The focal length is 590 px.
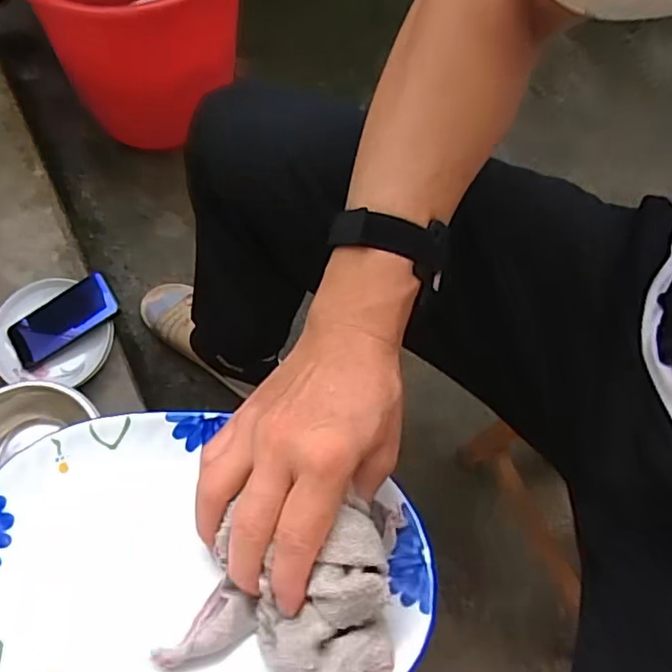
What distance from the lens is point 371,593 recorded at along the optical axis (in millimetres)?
309

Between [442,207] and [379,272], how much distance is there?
2.20 inches

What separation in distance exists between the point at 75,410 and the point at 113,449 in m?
0.41

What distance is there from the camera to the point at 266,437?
31.6 centimetres

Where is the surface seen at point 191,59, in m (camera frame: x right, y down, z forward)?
(-0.224, -0.421, 0.850)

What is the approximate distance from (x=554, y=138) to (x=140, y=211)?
2.329 feet

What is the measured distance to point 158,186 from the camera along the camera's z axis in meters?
1.03

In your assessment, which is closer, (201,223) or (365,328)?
(365,328)

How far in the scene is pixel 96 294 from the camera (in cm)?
80.2

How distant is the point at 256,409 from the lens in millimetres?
343

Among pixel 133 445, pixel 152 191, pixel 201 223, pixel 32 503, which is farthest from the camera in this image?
pixel 152 191

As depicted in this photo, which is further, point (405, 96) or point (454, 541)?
point (454, 541)

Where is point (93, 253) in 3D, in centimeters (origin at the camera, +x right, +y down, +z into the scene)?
(-42.9, -14.6, 96.0)

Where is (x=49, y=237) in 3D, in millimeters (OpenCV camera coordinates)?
(-459, -159, 860)

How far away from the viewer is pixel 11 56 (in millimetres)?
1049

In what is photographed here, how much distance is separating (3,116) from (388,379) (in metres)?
0.95

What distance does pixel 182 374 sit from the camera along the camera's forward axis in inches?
34.61

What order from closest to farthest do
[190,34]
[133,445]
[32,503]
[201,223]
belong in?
[32,503] → [133,445] → [201,223] → [190,34]

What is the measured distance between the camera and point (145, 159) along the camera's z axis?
1.05 metres

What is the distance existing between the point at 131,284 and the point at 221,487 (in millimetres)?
713

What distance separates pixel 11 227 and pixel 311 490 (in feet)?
2.66

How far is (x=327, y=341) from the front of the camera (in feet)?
1.16
